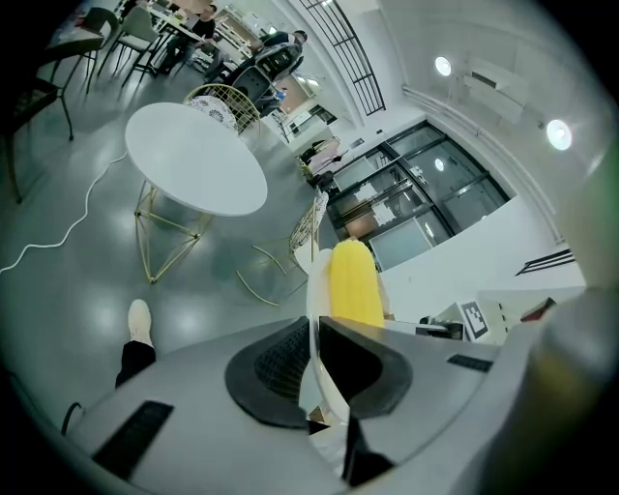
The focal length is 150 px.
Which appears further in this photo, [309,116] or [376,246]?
[309,116]

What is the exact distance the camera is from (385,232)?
3209 mm

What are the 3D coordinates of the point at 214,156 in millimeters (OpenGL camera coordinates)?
(-301, 279, -363)

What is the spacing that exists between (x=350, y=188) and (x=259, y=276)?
372.0 cm

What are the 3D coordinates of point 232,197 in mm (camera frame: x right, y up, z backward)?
(-211, 130, -356)

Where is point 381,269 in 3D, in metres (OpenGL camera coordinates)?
(1.557, -0.521, -3.045)

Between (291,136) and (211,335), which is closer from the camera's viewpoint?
(211,335)

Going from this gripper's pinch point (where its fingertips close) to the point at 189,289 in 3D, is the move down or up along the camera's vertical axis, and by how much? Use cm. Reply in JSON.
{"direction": "down", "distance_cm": 18.3}

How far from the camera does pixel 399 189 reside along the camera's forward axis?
3.234m

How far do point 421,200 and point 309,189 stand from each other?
282.9 cm

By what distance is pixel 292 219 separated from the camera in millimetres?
2089

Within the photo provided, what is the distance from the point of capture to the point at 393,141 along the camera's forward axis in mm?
3610

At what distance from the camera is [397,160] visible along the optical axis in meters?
3.355

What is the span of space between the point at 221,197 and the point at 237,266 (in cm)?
78.5

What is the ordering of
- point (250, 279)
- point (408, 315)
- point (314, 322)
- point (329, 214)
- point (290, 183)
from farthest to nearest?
point (329, 214)
point (290, 183)
point (408, 315)
point (250, 279)
point (314, 322)

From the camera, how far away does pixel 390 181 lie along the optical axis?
341.2cm

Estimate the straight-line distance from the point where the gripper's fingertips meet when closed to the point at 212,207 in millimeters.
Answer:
315

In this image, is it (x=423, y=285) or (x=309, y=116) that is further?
(x=309, y=116)

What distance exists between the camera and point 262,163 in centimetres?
213.5

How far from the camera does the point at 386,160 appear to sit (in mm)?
3633

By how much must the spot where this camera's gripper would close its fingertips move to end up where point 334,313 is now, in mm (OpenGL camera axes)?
(13, -9, -17)

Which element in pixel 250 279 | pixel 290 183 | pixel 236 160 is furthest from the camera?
pixel 290 183

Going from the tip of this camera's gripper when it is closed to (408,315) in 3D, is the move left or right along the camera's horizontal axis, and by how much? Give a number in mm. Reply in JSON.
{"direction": "right", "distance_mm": 1700}

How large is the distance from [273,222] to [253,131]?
2.425 m

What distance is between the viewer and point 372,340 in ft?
0.216

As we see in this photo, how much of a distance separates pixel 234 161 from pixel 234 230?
0.774 metres

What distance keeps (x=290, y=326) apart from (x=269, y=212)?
1.733 meters
